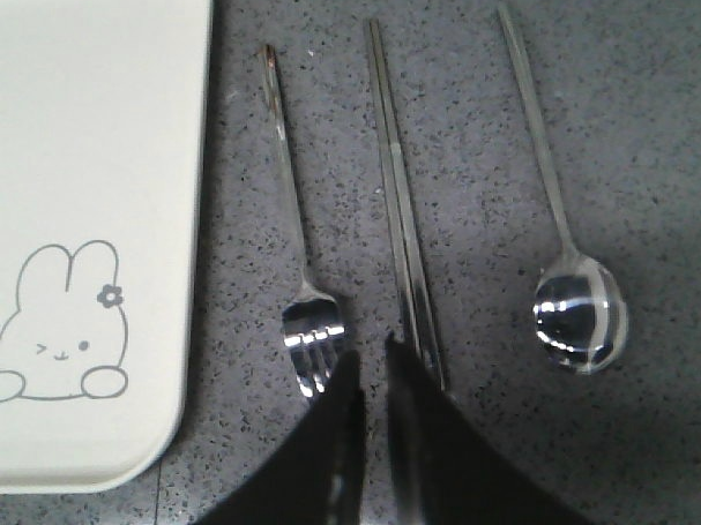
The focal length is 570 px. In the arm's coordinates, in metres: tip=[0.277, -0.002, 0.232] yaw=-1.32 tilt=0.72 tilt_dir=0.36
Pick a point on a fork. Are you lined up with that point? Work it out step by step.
Fork: pixel (314, 331)
Spot straight below the gripper: (380, 390)
Error right in the picture ≈ -0.036 m
Error up in the picture ≈ 0.034 m
Picture right, in the arm's axes = (cos(yaw), sin(yaw)) = (cos(-1.32), sin(-1.32)) = (0.248, -0.969)
Picture up, in the arm's axes = (-sin(yaw), cos(yaw)) = (0.969, 0.248)
Move = error right * picture right + error up * picture up = -0.036 * (0.248, -0.969) + 0.034 * (0.969, 0.248) = (0.024, 0.043) m
Goal = tip + move = (0.277, -0.002) + (0.024, 0.043) = (0.301, 0.041) m
Distance to move = sqrt(0.024^2 + 0.043^2) = 0.049 m
Lined up (within 0.02 m)? 0.049 >= 0.02, so no
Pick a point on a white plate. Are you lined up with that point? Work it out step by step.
White plate: pixel (104, 51)
Spot straight below the gripper: (380, 390)
Error right in the picture ≈ -0.151 m
Error up in the picture ≈ 0.187 m
Picture right, in the arm's axes = (cos(yaw), sin(yaw)) = (cos(-1.32), sin(-1.32)) = (0.248, -0.969)
Picture up, in the arm's axes = (-sin(yaw), cos(yaw)) = (0.969, 0.248)
Move = error right * picture right + error up * picture up = -0.151 * (0.248, -0.969) + 0.187 * (0.969, 0.248) = (0.144, 0.193) m
Goal = tip + move = (0.277, -0.002) + (0.144, 0.193) = (0.421, 0.191) m
Distance to move = sqrt(0.144^2 + 0.193^2) = 0.241 m
Lined up (within 0.02 m)? 0.241 >= 0.02, so no
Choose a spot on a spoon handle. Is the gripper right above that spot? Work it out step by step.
Spoon handle: pixel (514, 40)
Spot straight below the gripper: (380, 390)
Error right in the picture ≈ 0.059 m
Error up in the picture ≈ 0.176 m
Picture right, in the arm's axes = (cos(yaw), sin(yaw)) = (cos(-1.32), sin(-1.32)) = (0.248, -0.969)
Picture up, in the arm's axes = (-sin(yaw), cos(yaw)) = (0.969, 0.248)
Move = error right * picture right + error up * picture up = 0.059 * (0.248, -0.969) + 0.176 * (0.969, 0.248) = (0.185, -0.014) m
Goal = tip + move = (0.277, -0.002) + (0.185, -0.014) = (0.462, -0.016) m
Distance to move = sqrt(0.185^2 + (-0.014)^2) = 0.186 m
Lined up (within 0.02 m)? 0.186 >= 0.02, so no
